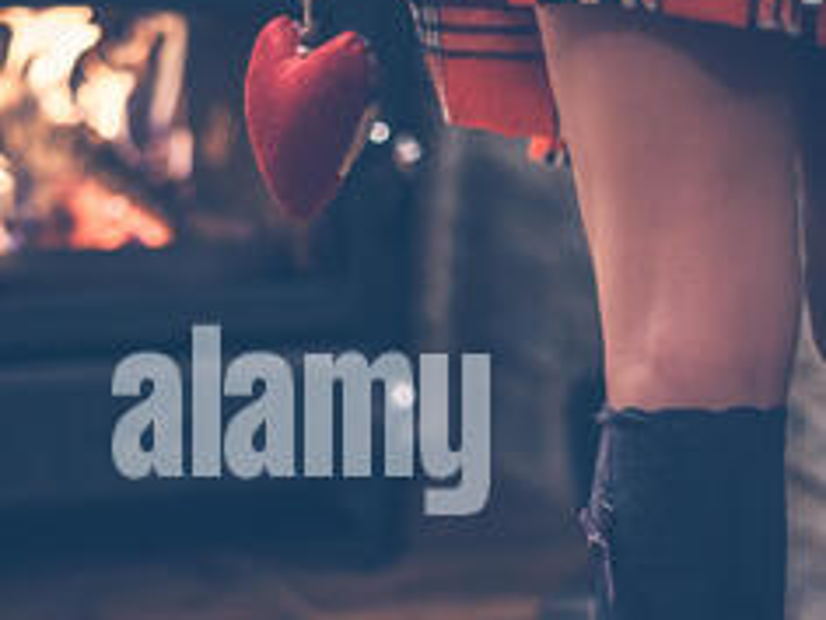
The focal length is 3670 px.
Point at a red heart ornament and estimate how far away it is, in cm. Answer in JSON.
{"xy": [309, 113], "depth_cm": 206.5}
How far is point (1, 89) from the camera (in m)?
2.919
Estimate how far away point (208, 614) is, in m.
2.919
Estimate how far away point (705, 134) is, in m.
1.920
